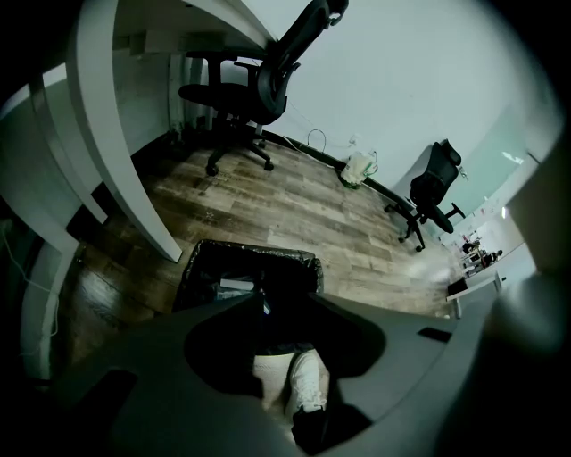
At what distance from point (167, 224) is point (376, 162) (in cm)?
185.9

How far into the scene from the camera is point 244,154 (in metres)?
0.951

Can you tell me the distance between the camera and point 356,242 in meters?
0.834

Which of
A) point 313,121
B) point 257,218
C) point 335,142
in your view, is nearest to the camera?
point 257,218

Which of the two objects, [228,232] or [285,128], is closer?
[228,232]

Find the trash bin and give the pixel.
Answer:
[252, 267]

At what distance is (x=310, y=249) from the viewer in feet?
2.229

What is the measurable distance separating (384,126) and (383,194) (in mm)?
877

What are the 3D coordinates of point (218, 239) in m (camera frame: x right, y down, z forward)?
(-0.287, 0.049, 0.542)

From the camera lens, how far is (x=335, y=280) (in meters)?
0.624

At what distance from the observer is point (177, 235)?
0.483 metres

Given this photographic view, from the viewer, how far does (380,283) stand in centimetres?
71.4

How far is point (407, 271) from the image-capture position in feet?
2.901

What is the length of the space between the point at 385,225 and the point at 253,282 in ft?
4.263

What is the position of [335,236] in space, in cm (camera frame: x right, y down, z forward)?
(30.3, 5.4, 78.8)

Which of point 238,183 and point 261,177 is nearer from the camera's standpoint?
point 238,183

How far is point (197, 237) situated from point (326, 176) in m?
1.153

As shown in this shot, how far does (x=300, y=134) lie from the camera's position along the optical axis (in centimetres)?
114.2
